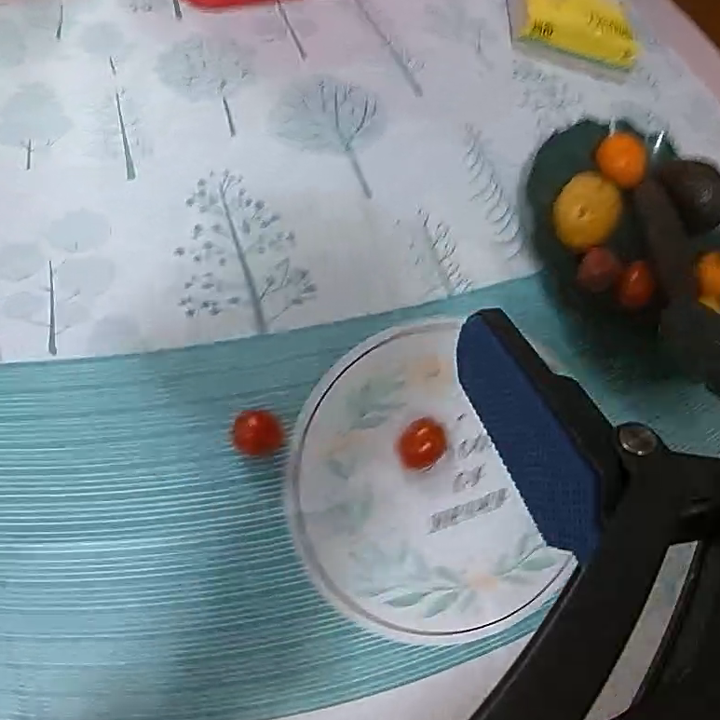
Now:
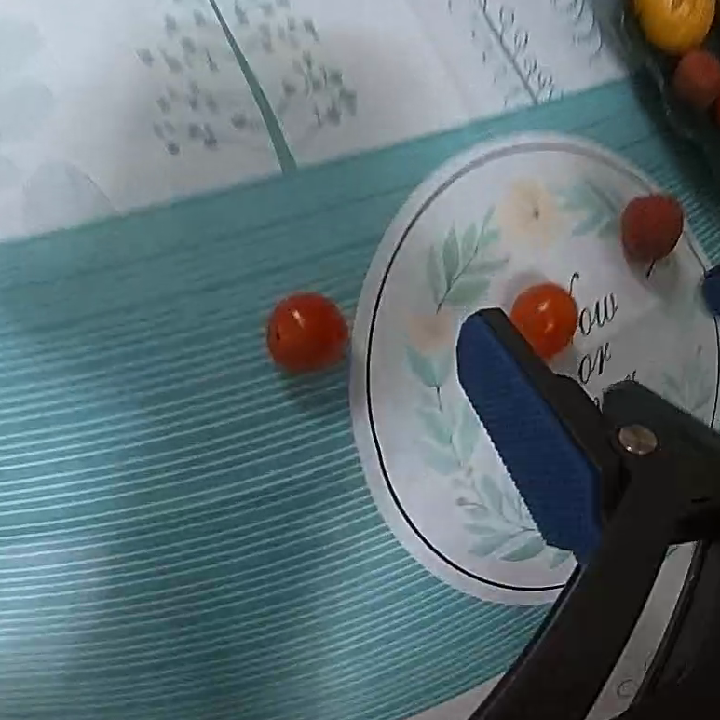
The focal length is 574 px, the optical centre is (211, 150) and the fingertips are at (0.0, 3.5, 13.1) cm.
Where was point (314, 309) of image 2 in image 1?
[264, 421]
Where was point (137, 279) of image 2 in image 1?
[158, 391]
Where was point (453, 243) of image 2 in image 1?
[368, 388]
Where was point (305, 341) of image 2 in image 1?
[256, 439]
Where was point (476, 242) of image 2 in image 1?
[385, 389]
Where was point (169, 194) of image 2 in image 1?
[185, 342]
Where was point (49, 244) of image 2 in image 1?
[104, 363]
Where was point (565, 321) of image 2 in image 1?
[439, 446]
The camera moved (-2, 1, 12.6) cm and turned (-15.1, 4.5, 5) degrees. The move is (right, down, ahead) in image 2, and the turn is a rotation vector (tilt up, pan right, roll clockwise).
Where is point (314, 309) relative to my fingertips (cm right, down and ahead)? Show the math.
Match in image 1: (264, 421)
Lens distortion: significant, but it mostly cancels in the depth
With the camera's turn undone = (264, 421) rotated by (15.1, -4.5, -5) degrees = (231, 249)
Parallax in x = 231 − 314 = -83 px
Pixels from centre = 231 − 211 = 20 px
Depth = (focal length × move right − pixels from centre × move ahead) / parallax = (574 × (-2) − 20 × 12.6) / (-83) = (-1148 − 252) / (-83) = -1400 / (-83) = 16.9 cm
Right of the camera ≈ 3.2 cm
Down from the camera ≈ 4.9 cm
Offset = (right, down, depth) − fingertips = (3.2, 4.9, 16.9) − (0.0, 3.5, 13.1) = (3.2, 1.4, 3.8) cm
Between the fingers? no
